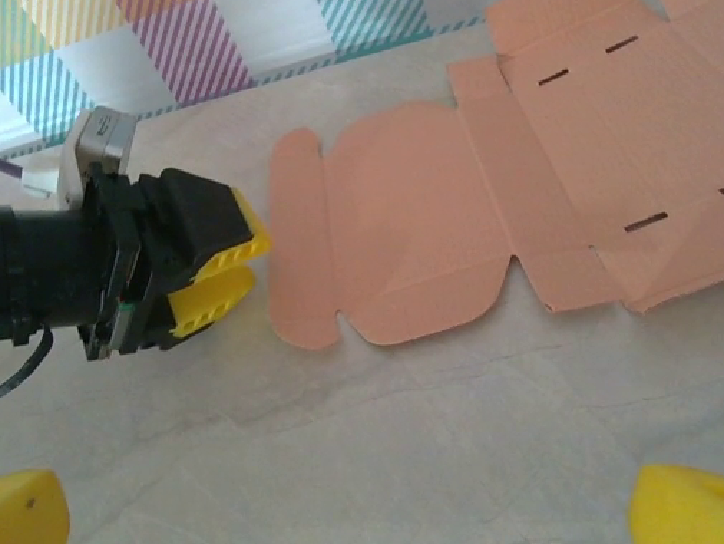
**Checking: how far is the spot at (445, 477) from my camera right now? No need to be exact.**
25 cm

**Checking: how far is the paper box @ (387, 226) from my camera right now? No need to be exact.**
35 cm

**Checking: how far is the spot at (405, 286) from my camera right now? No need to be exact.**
32 cm

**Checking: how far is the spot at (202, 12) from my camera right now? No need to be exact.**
50 cm

